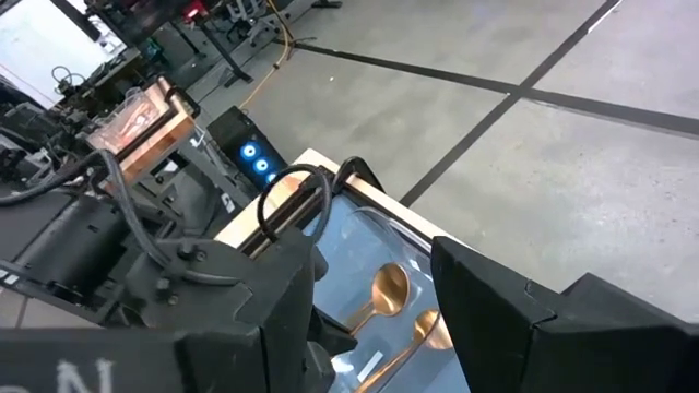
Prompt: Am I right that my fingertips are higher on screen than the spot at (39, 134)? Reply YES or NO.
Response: NO.

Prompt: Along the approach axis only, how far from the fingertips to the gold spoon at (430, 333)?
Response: Something like 21.5 centimeters.

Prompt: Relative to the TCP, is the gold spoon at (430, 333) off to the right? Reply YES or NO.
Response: YES

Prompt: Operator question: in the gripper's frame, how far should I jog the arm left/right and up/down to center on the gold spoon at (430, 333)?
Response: Go 8.1 centimeters to the right and 22.5 centimeters down.

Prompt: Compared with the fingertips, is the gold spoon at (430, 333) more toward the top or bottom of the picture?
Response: The gold spoon at (430, 333) is nearer the bottom of the picture than the fingertips.

